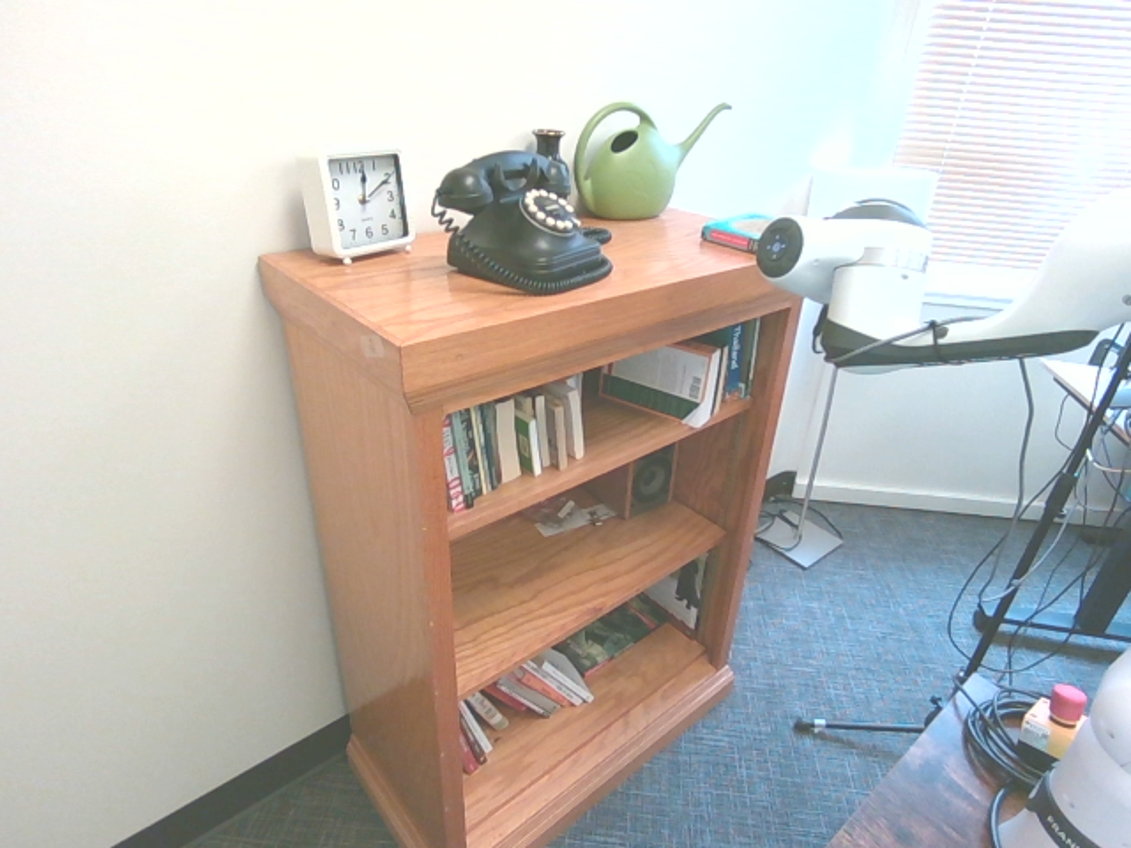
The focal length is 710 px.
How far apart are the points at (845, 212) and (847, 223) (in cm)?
2.5
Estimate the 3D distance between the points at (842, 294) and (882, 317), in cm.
5.1
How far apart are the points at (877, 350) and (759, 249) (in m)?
0.177
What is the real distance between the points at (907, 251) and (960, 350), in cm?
12.1
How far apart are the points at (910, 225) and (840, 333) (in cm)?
12.8
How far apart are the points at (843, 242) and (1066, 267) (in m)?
0.209
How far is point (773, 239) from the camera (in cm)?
80.1
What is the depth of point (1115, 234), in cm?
57.6
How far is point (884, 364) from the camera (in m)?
0.756
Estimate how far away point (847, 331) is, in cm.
76.7
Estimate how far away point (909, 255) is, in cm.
74.0
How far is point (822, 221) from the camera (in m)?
0.781
